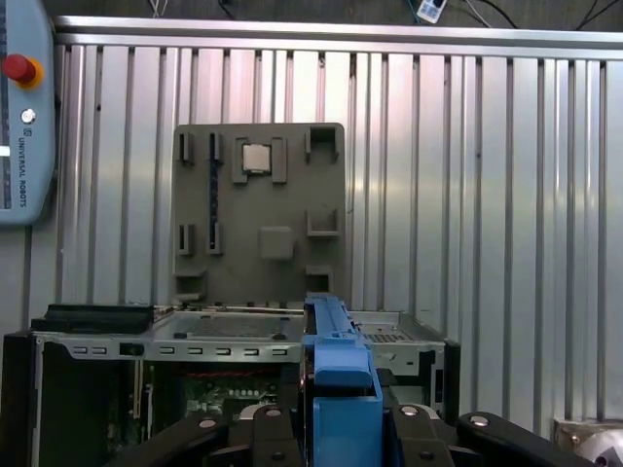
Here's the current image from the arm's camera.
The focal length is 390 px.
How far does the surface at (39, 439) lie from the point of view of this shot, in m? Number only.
0.305
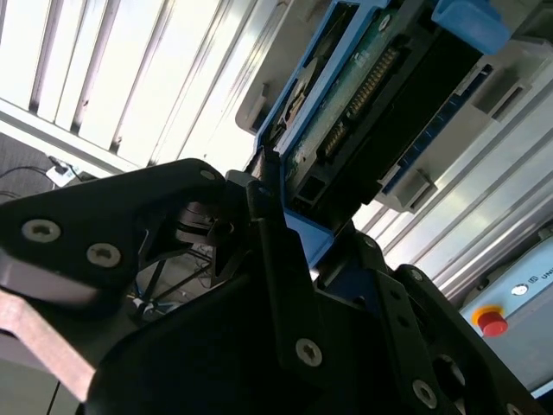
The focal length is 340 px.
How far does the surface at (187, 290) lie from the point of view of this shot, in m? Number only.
1.587
